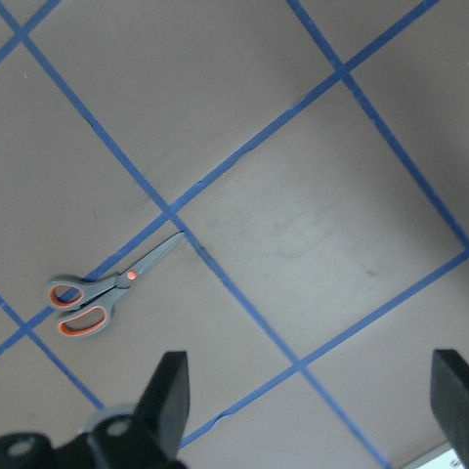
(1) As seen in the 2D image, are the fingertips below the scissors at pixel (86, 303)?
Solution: Yes.
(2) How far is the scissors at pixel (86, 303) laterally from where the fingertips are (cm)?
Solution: From here, 23.1 centimeters left.
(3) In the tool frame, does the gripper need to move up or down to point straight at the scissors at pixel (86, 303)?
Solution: Go down.
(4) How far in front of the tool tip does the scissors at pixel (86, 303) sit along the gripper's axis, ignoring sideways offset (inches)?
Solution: Approximately 14.4 inches.
